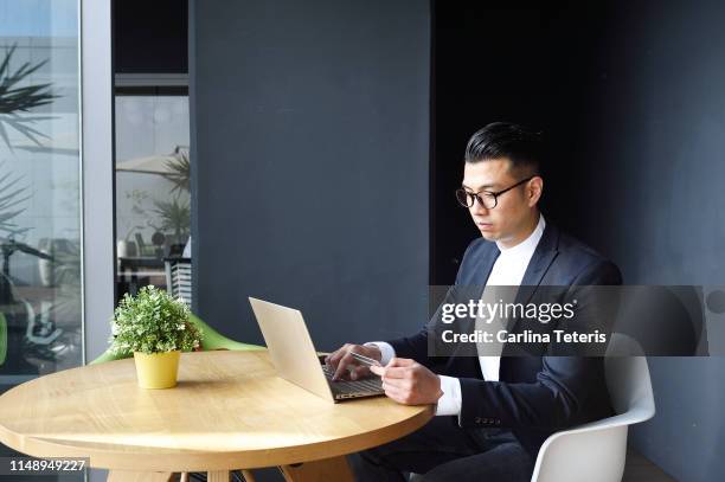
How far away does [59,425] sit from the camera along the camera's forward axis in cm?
174

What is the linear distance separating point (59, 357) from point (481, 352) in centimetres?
203

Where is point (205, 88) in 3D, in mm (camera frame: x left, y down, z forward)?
(741, -721, 3707)

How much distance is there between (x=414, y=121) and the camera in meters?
3.75

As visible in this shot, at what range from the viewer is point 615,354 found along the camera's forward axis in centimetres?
223

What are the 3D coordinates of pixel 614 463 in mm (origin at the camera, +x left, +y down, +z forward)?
(-682, 604, 2129)

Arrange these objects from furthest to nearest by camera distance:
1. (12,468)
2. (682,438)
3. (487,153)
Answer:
1. (682,438)
2. (12,468)
3. (487,153)

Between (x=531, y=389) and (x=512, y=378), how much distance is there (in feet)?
0.88

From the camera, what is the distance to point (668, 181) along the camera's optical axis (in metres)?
4.41

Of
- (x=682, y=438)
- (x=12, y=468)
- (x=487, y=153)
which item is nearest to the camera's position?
(x=487, y=153)

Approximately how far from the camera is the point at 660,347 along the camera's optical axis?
14.8 ft

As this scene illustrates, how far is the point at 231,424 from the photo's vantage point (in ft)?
5.74

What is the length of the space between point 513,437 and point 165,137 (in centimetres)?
656

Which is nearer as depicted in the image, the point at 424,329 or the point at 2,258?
the point at 424,329

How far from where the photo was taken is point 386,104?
3.75m

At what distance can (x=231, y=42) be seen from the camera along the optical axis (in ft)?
12.2

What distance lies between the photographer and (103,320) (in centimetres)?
364

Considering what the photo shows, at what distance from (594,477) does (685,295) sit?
7.82ft

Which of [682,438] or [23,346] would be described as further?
[682,438]

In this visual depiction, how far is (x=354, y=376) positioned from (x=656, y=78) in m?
3.19

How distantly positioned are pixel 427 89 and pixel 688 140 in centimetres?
149

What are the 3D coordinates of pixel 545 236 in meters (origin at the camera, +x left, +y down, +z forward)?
(-0.57, -0.01, 2.44)

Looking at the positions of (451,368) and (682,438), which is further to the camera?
(682,438)
